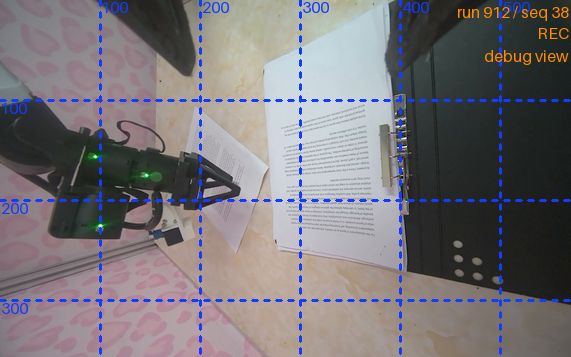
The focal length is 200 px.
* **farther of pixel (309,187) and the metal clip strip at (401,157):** Pixel (309,187).
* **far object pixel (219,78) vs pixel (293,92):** Pixel (219,78).
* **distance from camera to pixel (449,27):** 6.7 cm.
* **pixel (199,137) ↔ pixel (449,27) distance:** 53.5 cm.
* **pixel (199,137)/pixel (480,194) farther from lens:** Pixel (199,137).
